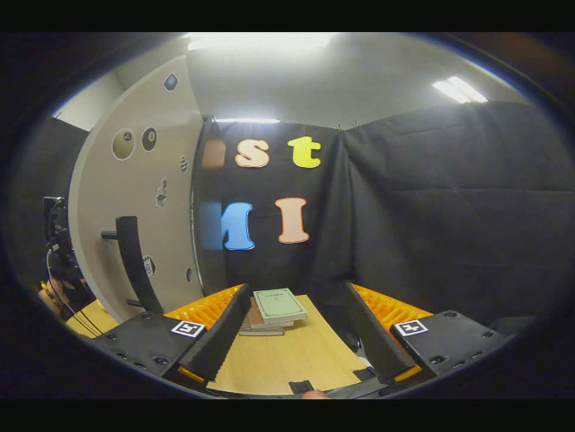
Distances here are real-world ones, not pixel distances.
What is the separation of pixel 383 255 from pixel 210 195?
801 millimetres

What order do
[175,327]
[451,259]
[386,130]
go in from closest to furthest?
[175,327] < [451,259] < [386,130]

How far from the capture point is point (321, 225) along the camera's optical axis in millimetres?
1112

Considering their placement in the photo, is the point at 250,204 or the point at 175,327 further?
the point at 250,204

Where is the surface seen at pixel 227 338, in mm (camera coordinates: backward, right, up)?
(-94, -37, -83)

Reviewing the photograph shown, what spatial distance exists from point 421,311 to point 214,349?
12.3cm

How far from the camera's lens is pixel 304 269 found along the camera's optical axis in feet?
3.551

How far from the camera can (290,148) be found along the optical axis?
110.2 cm

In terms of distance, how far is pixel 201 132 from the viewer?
0.435 m

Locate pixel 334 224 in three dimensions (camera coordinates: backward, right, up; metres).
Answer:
(-1.099, 0.268, -0.051)

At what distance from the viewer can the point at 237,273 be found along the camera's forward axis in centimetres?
97.9

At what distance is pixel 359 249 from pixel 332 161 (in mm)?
611

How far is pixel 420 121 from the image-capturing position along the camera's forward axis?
66.9cm

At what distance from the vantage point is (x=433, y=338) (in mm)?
53

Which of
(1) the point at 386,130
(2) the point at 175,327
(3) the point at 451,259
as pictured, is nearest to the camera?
(2) the point at 175,327

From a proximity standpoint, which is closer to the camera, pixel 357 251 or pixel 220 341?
pixel 220 341

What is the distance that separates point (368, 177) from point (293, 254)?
62.2 cm

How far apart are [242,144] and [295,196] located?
1.465ft

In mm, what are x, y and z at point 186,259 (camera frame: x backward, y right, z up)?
(-384, -223, -103)

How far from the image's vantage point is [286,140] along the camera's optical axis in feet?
3.615

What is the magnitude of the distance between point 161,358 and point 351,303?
0.130 m

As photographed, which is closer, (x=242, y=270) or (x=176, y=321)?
(x=176, y=321)

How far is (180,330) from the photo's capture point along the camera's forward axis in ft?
0.231
